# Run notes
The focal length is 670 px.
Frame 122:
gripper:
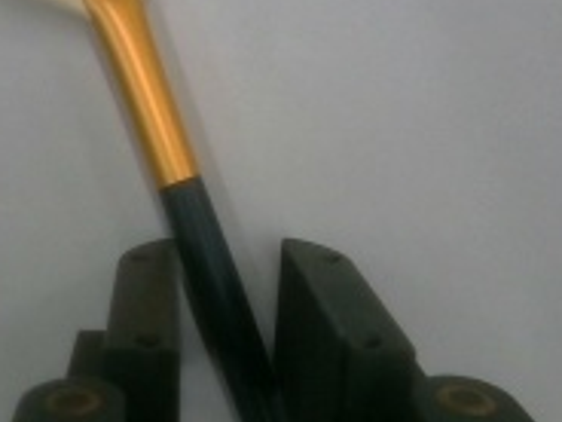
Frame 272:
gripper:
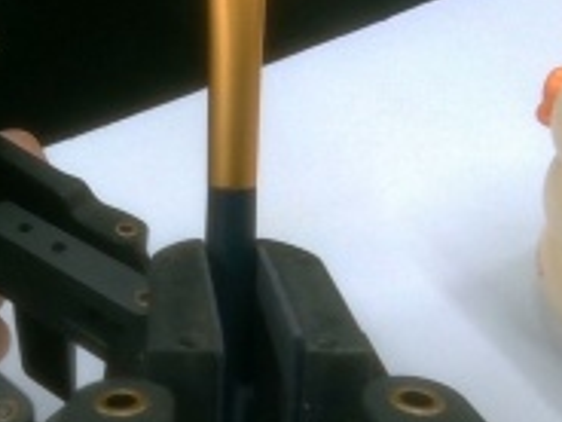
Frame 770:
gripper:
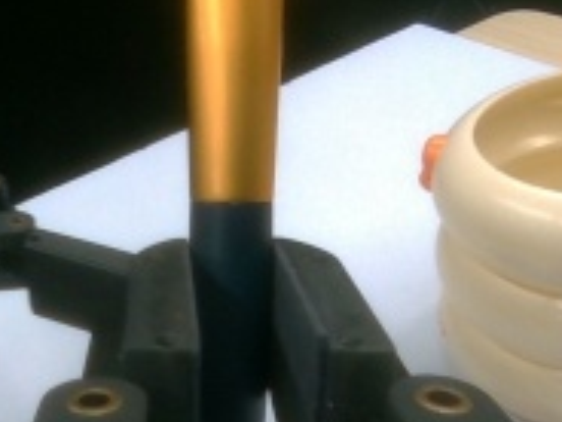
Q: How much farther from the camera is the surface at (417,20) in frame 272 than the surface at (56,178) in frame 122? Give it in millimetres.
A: 415
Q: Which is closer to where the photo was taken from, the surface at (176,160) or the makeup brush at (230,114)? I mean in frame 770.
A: makeup brush at (230,114)
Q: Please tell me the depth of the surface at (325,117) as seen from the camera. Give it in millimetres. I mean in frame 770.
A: 477
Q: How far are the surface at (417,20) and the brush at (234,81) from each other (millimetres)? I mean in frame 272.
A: 457
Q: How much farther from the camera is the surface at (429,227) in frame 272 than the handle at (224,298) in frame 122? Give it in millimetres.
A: 245
